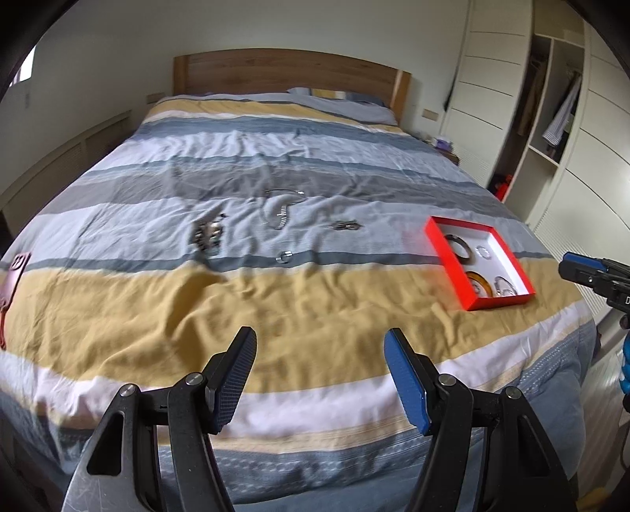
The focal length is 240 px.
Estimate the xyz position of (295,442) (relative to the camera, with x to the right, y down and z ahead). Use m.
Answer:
(-0.022, 0.157, 0.176)

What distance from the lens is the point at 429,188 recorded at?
2.198ft

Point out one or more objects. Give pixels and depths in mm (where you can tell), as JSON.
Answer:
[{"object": "wooden headboard", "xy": [291, 71], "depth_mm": 1339}, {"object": "silver chain", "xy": [282, 217]}, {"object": "small ring", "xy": [284, 257]}, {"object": "striped duvet", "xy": [299, 299], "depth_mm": 301}]

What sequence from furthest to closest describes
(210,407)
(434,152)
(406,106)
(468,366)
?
1. (406,106)
2. (434,152)
3. (468,366)
4. (210,407)

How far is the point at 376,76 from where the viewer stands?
1.430m

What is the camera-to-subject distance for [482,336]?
0.299 m

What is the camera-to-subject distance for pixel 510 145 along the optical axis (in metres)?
1.203

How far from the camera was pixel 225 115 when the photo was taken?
103.1 cm

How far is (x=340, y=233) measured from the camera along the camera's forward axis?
1.357 ft

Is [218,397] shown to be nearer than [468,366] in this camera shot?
Yes

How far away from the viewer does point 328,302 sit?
30.0 centimetres

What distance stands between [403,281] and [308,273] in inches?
5.72

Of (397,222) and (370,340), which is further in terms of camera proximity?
(397,222)

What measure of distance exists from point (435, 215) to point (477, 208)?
256 mm

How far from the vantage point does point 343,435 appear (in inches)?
7.06

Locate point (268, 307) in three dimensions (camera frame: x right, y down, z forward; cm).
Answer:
(-6.2, 4.7, 28.3)

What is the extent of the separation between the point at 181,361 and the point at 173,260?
16.1cm

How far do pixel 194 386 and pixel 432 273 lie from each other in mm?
391
